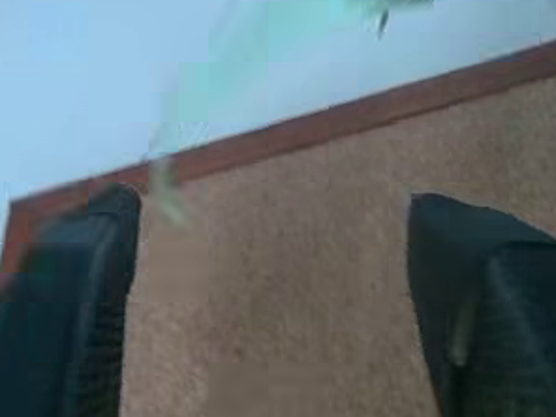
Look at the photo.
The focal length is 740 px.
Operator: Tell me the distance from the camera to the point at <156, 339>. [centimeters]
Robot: ~24.8 cm
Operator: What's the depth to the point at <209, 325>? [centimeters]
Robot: ~24.6 cm
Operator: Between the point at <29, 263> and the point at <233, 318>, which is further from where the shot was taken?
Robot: The point at <233, 318>
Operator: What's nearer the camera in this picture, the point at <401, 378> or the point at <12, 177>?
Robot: The point at <401, 378>
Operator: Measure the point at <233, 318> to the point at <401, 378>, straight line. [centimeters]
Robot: ~5.8 cm
